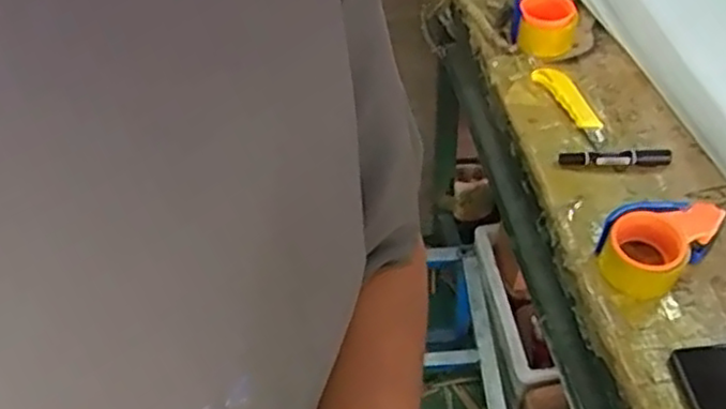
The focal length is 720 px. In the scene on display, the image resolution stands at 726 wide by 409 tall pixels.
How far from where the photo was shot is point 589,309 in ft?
2.599

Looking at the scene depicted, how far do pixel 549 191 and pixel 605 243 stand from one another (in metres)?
0.119

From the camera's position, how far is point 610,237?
2.578 feet

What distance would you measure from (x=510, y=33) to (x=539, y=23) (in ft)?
0.162

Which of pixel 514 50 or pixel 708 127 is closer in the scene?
pixel 708 127

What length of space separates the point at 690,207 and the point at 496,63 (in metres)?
0.360

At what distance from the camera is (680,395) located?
707 mm

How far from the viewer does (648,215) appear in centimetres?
78.2

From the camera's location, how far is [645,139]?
94.6 centimetres

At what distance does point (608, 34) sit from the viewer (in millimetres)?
1079

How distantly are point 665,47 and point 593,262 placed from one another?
369 mm

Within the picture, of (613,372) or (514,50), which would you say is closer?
(613,372)

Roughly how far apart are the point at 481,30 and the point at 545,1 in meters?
0.105

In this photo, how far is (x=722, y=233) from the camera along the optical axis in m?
0.828

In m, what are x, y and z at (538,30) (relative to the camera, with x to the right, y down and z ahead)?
(0.260, -0.258, 1.065)

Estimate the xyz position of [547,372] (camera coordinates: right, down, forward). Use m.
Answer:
(0.349, 0.317, 1.358)

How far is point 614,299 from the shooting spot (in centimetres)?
78.3

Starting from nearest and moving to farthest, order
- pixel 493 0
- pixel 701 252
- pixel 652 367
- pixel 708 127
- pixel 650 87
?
pixel 652 367
pixel 701 252
pixel 708 127
pixel 650 87
pixel 493 0

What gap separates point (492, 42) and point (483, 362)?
508 millimetres

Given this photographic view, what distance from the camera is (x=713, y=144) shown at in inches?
35.18

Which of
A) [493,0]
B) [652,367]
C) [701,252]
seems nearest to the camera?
[652,367]

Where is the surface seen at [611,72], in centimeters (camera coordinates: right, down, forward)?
(35.6, -18.9, 102.6)
